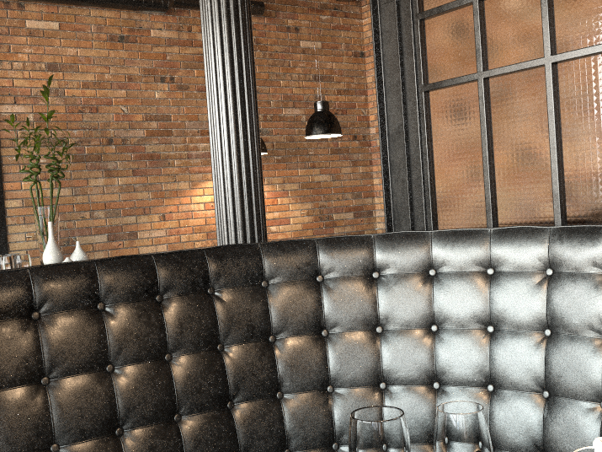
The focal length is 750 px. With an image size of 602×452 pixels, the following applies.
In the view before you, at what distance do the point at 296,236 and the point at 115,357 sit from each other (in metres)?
5.84

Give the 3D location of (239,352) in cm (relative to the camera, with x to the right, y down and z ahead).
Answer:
(-19, 39, 229)

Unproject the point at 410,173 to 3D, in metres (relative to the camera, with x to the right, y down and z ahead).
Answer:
(0.48, -0.23, 3.25)

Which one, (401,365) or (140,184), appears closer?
(401,365)

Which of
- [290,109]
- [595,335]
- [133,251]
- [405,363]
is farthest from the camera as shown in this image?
[290,109]

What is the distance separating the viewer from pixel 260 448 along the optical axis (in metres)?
2.25

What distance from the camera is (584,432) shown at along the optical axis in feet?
6.63

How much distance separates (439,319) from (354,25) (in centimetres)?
660

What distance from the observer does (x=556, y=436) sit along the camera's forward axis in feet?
6.83

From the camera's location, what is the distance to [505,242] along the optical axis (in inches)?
88.8

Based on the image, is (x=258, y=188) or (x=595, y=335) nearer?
(x=595, y=335)

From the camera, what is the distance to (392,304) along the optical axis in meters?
2.37

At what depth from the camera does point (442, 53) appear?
3.08m

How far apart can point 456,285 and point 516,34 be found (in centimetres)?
105

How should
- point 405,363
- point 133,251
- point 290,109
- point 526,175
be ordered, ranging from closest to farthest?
point 405,363 → point 526,175 → point 133,251 → point 290,109

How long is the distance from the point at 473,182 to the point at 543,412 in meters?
1.12

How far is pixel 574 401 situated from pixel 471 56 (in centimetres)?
146

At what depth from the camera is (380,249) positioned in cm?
241

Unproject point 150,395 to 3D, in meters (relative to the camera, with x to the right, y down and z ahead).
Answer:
(-0.42, 0.48, 2.11)

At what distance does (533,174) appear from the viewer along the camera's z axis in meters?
2.76

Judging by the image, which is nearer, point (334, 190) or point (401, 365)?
point (401, 365)

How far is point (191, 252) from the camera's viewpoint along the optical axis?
2.29m

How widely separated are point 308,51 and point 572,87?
5.66m
